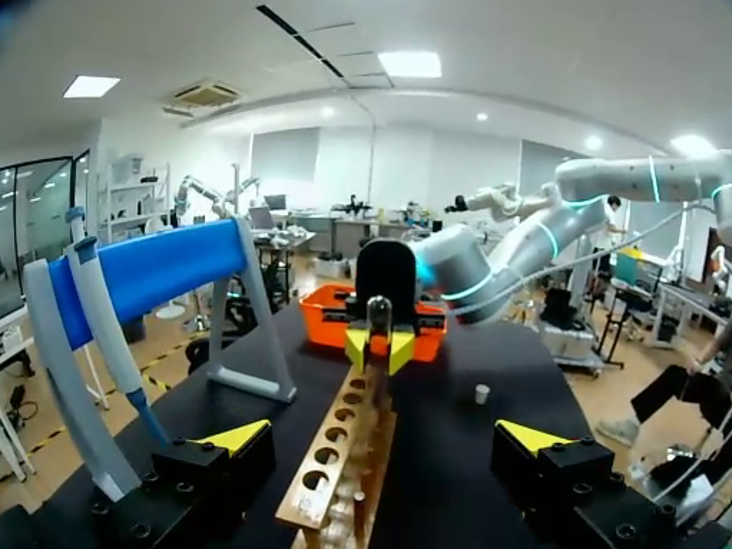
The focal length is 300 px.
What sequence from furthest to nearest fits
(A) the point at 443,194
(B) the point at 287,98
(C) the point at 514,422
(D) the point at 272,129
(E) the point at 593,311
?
(D) the point at 272,129 > (A) the point at 443,194 > (B) the point at 287,98 > (E) the point at 593,311 > (C) the point at 514,422

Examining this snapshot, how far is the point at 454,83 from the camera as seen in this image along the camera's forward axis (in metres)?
3.085

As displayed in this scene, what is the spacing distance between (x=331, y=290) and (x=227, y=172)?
6.067 m

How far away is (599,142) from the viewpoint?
3.277m

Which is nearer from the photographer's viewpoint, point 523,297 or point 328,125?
point 523,297

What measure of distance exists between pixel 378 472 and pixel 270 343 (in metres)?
0.228

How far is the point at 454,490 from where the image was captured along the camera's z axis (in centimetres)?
26.9

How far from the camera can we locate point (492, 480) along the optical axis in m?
0.279

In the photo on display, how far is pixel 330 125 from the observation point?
5307mm

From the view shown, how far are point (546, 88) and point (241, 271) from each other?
12.087ft

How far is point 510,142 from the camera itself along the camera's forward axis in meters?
4.554

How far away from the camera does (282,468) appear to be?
29.7cm

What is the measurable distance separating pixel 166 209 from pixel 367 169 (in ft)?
11.611

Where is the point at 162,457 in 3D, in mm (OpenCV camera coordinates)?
(-56, 47, 57)

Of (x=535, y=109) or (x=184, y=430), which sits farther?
(x=535, y=109)

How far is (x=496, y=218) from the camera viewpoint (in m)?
1.798

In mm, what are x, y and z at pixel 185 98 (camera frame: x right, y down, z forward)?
(-2419, -2459, 3057)

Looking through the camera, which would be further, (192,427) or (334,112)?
(334,112)

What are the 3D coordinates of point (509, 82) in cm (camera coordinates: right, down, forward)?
(154.6, -224.3, 266.4)

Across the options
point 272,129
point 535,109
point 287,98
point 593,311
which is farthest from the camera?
point 272,129

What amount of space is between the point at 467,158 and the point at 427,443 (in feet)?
17.337

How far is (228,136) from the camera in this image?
5436mm

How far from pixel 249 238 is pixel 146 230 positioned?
2.770 metres
